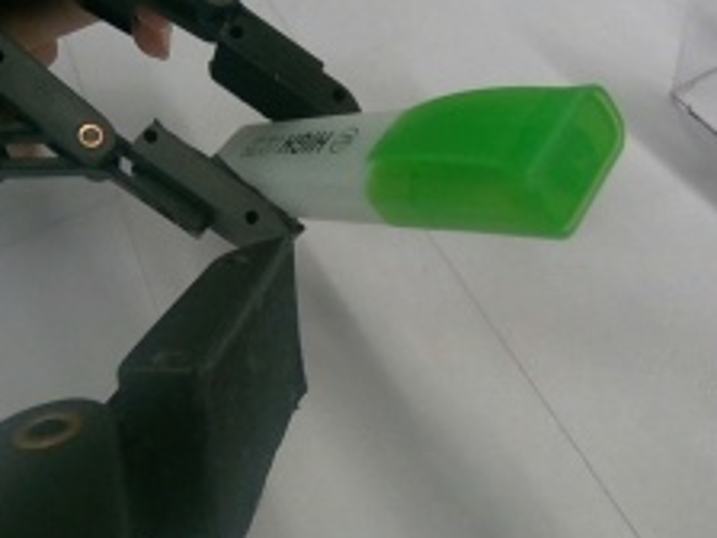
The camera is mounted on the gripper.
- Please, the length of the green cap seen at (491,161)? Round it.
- 4 centimeters
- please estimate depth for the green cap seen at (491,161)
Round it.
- 11 centimeters
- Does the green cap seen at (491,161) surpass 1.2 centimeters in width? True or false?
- true
